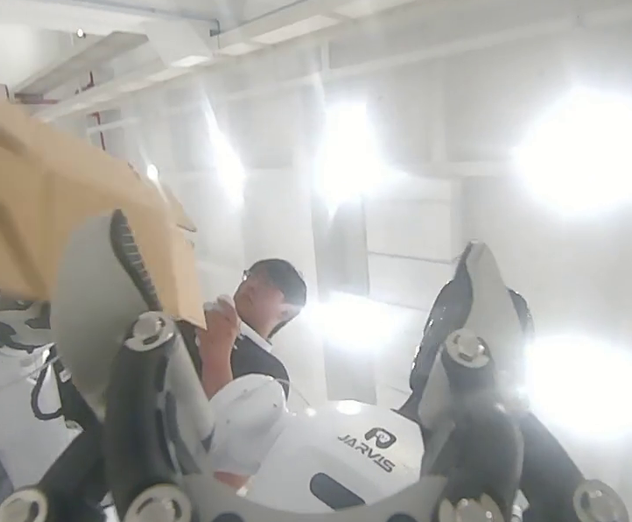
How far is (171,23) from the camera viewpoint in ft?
22.539

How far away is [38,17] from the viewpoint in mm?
6122

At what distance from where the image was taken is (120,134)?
852.7cm

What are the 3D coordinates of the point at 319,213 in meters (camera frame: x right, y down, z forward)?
(0.047, -0.688, 6.035)

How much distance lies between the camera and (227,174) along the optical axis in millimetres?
7092

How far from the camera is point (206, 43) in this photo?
6.834 m

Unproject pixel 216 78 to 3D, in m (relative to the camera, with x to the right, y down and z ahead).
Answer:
(-1.677, -3.076, 6.940)

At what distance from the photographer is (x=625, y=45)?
3.364 metres

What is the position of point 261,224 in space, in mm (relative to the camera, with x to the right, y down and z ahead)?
(-883, -592, 6819)

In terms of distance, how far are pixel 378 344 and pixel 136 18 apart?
6.434m

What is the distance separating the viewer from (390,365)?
5.817 meters

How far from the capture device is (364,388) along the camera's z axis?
6158 mm

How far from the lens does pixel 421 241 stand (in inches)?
203.62
